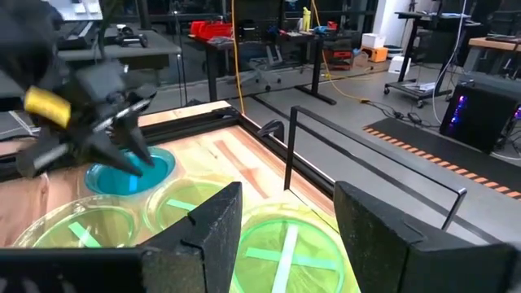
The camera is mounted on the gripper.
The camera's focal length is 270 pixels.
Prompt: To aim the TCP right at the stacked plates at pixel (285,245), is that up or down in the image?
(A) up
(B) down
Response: (B) down

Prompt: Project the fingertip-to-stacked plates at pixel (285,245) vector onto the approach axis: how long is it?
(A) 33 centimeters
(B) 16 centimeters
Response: (B) 16 centimeters

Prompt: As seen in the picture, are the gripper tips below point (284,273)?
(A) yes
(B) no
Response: (B) no

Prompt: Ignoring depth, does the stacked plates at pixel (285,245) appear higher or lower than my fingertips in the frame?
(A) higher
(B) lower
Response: (B) lower

